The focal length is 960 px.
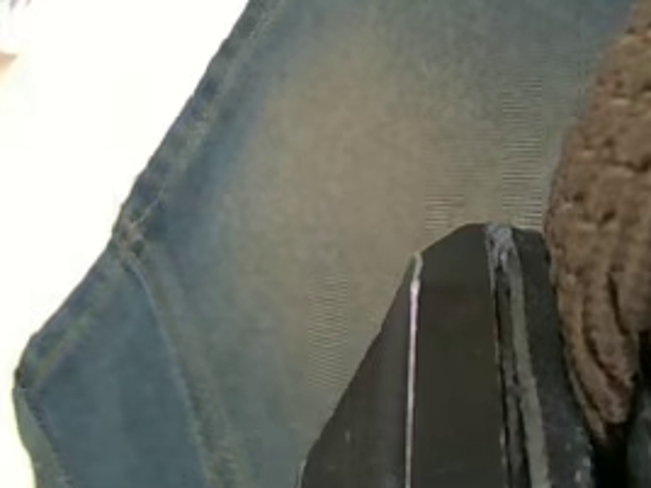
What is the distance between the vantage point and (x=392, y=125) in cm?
21.8

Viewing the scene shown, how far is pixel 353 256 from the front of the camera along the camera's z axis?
213 millimetres

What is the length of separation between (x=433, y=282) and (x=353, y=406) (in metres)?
0.01

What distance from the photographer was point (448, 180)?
0.19 m

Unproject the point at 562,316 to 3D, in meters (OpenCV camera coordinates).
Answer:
(0.017, 0.005, 0.066)

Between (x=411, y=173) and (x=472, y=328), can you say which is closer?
(x=472, y=328)

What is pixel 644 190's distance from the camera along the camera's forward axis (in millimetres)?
58

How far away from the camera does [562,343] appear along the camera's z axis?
0.215 feet

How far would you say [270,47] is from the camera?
29.0 cm

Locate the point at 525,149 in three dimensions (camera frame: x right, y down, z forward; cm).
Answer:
(3.7, -1.7, 17.1)

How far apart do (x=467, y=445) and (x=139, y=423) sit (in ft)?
0.74

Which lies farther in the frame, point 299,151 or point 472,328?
point 299,151

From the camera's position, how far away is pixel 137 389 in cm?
28.5

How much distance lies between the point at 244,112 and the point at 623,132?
0.24m

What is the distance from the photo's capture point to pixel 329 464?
0.06 metres

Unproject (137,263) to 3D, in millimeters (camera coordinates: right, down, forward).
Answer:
(-57, 6, 314)

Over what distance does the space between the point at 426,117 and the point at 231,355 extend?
0.266 ft

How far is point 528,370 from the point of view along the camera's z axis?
0.06 m

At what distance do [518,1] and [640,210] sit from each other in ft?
0.45
